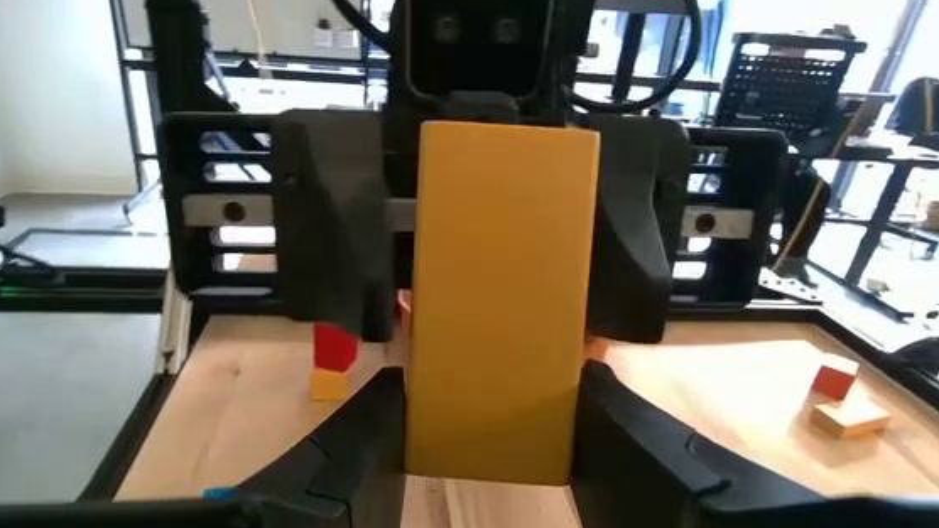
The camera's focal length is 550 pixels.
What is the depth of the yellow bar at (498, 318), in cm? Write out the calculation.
Actual size: about 6.0 cm
Edge pixels: (489, 479), (510, 125)
Size in pixels = sqrt((510 - 489)^2 + (479 - 125)^2) = 355 px
Depth = focal length * actual size / size in pixels = 550 * 6.0 / 355 = 9.3 cm
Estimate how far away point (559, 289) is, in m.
0.09
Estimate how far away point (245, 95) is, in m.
2.97
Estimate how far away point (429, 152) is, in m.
0.09
